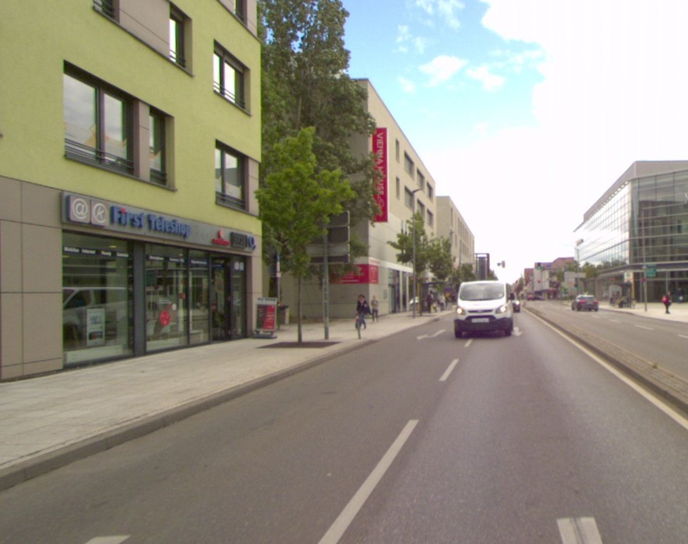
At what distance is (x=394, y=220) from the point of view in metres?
41.7

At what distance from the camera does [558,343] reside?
1684cm

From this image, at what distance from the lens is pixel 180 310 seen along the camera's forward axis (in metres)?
17.1

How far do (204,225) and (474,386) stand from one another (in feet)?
33.9

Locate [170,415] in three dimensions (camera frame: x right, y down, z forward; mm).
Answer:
(-2227, 2037, 8620)

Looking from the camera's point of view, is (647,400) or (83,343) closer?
(647,400)

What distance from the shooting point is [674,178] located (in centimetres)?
5817

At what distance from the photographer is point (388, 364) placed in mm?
13316

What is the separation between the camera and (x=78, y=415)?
904 centimetres

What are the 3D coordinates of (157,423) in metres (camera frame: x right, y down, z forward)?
(-2.26, 2.02, 8.15)

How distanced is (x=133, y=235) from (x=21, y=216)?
2751mm

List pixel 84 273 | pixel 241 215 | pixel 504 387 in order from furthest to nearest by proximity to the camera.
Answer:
pixel 84 273 → pixel 241 215 → pixel 504 387

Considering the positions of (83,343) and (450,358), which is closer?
(450,358)

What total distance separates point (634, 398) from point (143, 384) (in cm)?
890

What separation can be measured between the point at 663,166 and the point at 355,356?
71030 mm

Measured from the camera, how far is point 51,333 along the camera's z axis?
40.1 ft

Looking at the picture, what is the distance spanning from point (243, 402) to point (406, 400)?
2799mm

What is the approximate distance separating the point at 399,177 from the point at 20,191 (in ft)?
112

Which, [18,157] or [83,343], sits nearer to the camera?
[18,157]

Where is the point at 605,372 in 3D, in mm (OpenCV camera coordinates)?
(5361, 2061, 10114)

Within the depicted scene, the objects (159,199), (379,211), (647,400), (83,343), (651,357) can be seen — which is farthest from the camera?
(379,211)

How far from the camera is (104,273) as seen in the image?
71.1 ft

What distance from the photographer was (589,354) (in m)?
12.6
